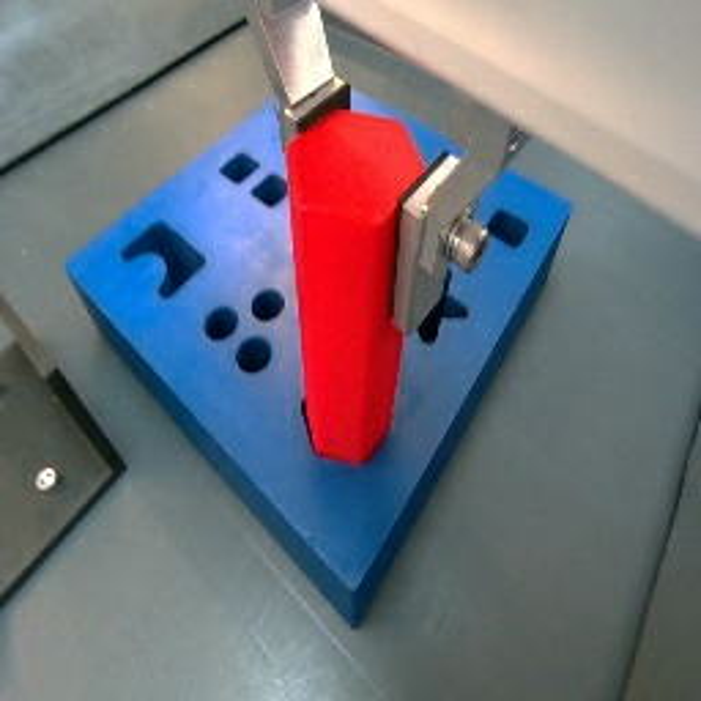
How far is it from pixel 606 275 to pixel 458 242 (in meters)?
0.256

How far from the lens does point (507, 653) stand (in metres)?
0.197

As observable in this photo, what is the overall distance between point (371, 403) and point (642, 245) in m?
0.279

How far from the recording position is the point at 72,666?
0.654ft

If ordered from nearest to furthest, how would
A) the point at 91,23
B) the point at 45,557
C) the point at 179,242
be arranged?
the point at 45,557 < the point at 179,242 < the point at 91,23

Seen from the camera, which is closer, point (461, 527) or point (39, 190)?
point (461, 527)

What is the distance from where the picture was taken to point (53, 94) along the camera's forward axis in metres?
0.411

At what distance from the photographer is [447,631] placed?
20.2cm

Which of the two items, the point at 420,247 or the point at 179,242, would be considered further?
the point at 179,242

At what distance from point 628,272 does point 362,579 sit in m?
0.268

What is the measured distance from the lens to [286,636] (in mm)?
203

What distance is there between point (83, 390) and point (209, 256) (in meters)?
0.109

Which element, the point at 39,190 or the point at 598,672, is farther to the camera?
the point at 39,190

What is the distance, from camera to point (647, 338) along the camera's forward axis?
0.280 metres

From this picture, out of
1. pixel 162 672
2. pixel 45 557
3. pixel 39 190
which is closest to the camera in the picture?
pixel 162 672

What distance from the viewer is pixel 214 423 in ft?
0.663

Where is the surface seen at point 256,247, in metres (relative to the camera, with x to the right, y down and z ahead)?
(-0.052, -0.046, 0.257)

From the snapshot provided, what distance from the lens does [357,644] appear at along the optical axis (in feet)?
0.658

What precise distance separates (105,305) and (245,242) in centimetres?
8.3

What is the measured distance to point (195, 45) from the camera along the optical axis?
488mm

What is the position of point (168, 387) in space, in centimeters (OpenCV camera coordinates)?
(-8.7, 1.4, 21.4)

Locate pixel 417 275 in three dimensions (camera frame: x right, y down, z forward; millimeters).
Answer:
(22, -16, 123)

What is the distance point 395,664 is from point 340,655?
0.025m
